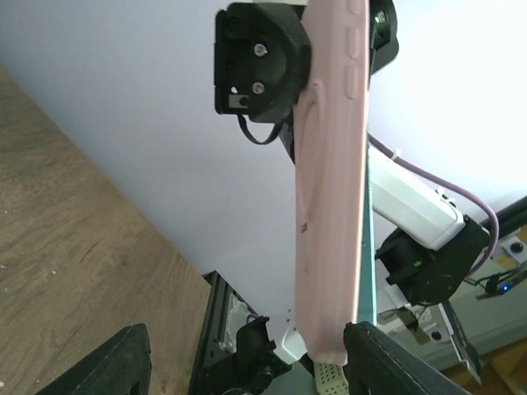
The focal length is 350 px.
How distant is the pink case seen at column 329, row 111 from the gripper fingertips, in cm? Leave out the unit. 8
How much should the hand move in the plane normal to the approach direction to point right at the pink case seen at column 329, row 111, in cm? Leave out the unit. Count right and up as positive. 3, 5
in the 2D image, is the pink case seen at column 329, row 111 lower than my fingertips no
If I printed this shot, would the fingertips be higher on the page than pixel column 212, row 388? yes
